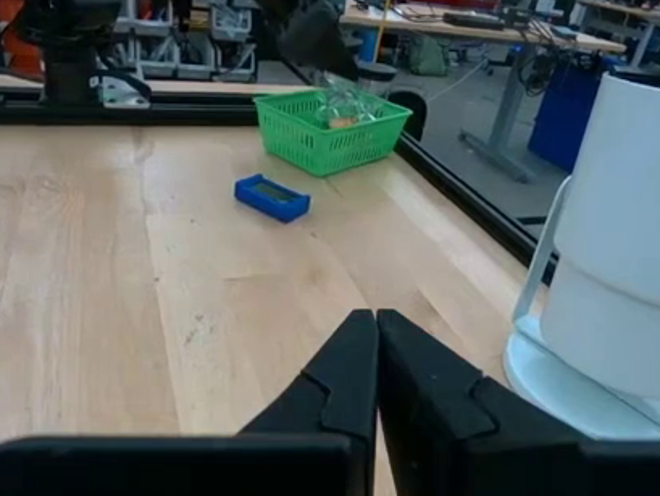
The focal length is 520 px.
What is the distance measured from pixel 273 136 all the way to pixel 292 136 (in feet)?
0.106

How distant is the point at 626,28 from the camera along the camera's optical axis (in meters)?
4.617

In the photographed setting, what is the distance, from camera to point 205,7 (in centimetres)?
204.1

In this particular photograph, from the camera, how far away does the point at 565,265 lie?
0.283 metres

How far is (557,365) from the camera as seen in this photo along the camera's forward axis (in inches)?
13.00

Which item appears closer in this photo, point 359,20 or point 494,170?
point 359,20

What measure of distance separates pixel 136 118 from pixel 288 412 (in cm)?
59.9

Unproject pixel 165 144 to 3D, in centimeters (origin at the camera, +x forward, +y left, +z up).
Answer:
(56.6, 17.8, 11.1)

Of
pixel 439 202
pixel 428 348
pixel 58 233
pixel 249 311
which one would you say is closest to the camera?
pixel 428 348

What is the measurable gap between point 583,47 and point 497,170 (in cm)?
71.3

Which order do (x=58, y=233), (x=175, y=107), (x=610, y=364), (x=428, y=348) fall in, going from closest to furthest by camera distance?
(x=428, y=348)
(x=610, y=364)
(x=58, y=233)
(x=175, y=107)

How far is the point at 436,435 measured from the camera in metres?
0.065

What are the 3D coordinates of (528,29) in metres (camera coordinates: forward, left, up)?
(2.539, -0.956, 1.049)

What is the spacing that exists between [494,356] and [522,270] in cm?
12.3

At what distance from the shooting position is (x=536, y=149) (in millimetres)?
3110

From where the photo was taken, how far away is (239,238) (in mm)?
425

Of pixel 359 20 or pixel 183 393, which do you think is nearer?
pixel 183 393

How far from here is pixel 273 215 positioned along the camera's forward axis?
18.18 inches

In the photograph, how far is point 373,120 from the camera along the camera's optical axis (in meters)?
0.557

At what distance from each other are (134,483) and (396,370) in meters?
0.052

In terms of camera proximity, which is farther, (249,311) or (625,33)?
(625,33)

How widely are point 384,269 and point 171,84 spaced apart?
454mm

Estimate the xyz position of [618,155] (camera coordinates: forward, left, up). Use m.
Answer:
(0.240, -0.131, 0.042)
